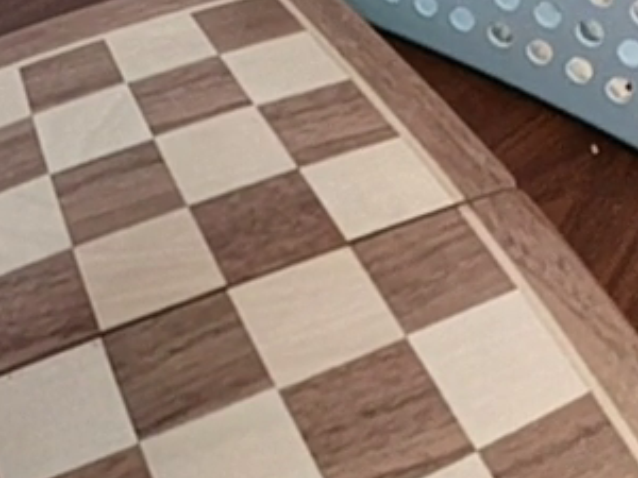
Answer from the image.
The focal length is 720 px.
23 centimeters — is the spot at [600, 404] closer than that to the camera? Yes
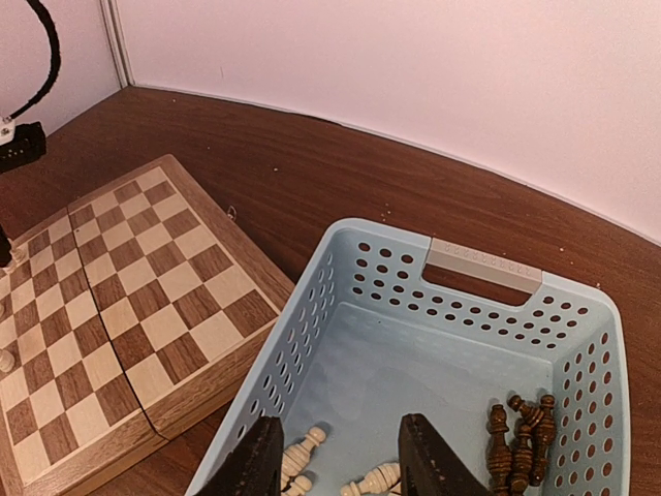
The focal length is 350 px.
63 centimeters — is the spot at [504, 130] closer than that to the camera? Yes
